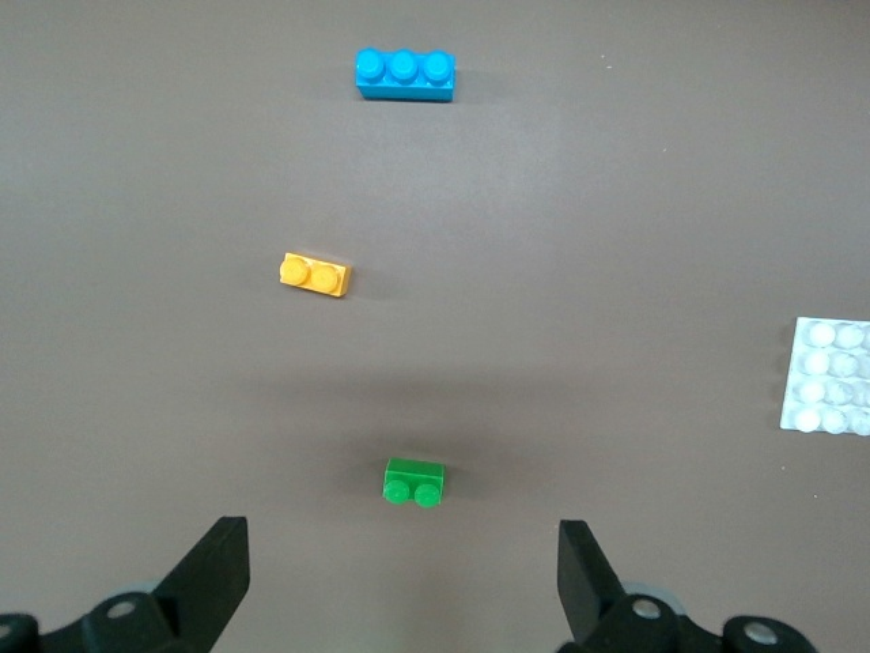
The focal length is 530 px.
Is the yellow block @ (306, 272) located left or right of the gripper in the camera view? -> Left
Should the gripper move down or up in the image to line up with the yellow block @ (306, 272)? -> Up
